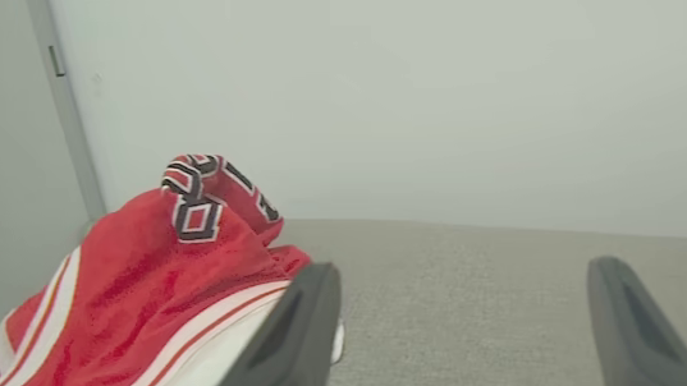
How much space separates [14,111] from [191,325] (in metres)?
0.528

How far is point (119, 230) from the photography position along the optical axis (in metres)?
0.399

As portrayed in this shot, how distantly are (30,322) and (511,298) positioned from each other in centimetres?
28.7

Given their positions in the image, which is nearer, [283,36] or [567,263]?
[567,263]

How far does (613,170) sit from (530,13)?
0.631 ft

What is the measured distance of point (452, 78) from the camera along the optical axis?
68.4 cm

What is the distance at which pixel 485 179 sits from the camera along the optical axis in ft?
2.333

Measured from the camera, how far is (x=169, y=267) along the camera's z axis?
0.394 meters

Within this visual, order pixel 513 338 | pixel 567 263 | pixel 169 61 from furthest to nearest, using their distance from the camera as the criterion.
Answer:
pixel 169 61
pixel 567 263
pixel 513 338

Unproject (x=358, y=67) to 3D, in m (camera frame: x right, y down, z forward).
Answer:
(0.019, -0.140, 0.719)

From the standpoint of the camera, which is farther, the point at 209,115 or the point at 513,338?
the point at 209,115

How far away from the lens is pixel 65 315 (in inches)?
15.23

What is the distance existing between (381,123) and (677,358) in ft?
2.190

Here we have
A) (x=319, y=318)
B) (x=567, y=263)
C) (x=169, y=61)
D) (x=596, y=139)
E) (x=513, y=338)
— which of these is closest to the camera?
(x=319, y=318)

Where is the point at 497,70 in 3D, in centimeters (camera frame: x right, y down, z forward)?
(16.3, -13.3, 66.4)

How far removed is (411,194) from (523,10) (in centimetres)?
24.8

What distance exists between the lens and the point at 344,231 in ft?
1.823

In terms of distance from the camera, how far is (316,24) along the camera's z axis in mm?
720

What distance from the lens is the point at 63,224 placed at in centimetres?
85.5

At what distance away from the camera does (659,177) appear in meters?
0.634

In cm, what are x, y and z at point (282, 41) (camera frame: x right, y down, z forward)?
(-6.5, -16.9, 74.1)

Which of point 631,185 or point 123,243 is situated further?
point 631,185

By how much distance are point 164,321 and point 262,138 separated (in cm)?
44.8
